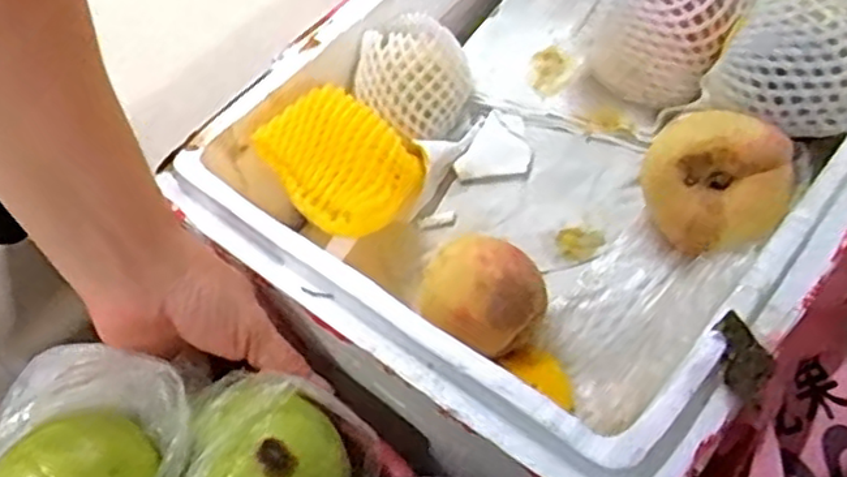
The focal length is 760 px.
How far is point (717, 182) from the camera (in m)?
0.368
